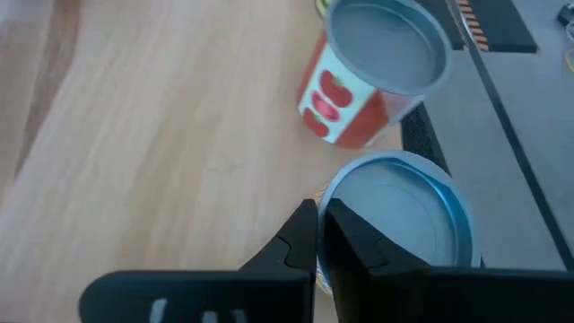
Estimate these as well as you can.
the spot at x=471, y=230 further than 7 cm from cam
Yep
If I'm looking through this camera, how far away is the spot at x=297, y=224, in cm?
8
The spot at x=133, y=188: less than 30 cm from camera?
Yep
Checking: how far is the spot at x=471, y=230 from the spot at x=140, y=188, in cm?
14
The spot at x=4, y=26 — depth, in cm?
30
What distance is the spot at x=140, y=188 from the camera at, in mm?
133
